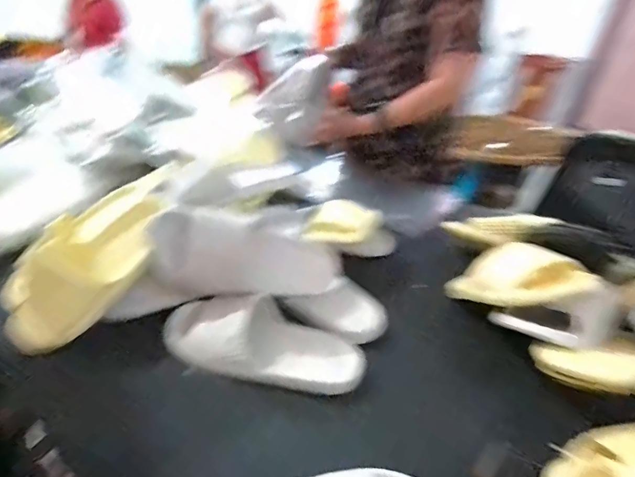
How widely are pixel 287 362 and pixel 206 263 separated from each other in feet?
0.647

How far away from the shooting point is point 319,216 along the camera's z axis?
74.4 cm

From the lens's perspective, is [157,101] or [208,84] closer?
[157,101]

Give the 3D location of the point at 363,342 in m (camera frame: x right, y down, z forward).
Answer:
(0.066, 0.153, 0.575)

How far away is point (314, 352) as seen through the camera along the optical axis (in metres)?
0.512

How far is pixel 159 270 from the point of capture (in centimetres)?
55.7

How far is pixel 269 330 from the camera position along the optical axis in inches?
20.00

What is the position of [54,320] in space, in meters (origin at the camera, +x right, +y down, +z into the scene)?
(-0.357, 0.112, 0.512)

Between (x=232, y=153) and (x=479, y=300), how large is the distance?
1.938 feet

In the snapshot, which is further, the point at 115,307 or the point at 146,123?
the point at 146,123

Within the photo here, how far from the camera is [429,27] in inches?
37.55

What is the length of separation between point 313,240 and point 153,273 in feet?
0.818

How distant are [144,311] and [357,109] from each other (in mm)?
809

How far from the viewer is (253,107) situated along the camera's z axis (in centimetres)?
102.6

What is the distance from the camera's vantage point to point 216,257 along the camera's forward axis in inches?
23.43

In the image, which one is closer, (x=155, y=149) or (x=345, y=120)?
(x=155, y=149)

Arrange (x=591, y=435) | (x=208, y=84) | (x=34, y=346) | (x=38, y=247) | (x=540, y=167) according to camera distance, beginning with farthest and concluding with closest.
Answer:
1. (x=540, y=167)
2. (x=208, y=84)
3. (x=38, y=247)
4. (x=34, y=346)
5. (x=591, y=435)

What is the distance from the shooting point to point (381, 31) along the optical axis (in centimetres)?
101.0

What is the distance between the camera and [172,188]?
2.036 ft

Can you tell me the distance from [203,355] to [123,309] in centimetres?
15.7

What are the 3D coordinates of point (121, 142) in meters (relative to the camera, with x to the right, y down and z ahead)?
(-0.418, -0.202, 0.827)

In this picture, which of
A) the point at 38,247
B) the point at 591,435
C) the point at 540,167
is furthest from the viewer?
the point at 540,167

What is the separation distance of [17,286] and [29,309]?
0.198 ft
